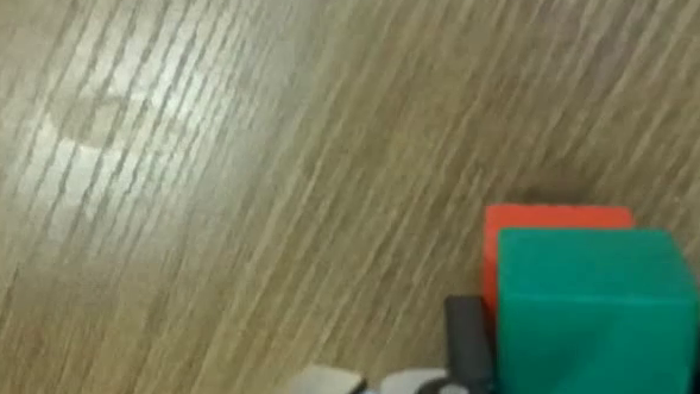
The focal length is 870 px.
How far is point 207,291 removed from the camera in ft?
0.714

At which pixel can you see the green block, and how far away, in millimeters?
(597, 371), 136 millimeters

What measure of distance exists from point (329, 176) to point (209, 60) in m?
0.038

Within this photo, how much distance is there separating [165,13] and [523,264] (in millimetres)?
104

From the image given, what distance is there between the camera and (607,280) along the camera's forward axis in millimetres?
139

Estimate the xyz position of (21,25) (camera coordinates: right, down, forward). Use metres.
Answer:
(-0.074, -0.039, 0.209)

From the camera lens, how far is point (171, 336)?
222 millimetres

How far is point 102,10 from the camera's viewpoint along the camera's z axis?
8.07 inches

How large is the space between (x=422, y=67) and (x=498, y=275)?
0.067 m

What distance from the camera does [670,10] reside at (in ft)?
0.607

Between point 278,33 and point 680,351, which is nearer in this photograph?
point 680,351

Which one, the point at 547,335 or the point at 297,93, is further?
the point at 297,93

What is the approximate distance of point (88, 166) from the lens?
8.46 inches

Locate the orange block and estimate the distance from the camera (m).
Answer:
(555,214), 0.174 m

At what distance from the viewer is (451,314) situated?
15.3cm

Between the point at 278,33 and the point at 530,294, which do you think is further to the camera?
the point at 278,33

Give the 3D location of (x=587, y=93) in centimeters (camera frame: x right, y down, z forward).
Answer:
(5.3, -2.3, 19.2)

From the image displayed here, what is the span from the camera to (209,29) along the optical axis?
0.663ft

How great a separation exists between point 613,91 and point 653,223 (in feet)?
0.105
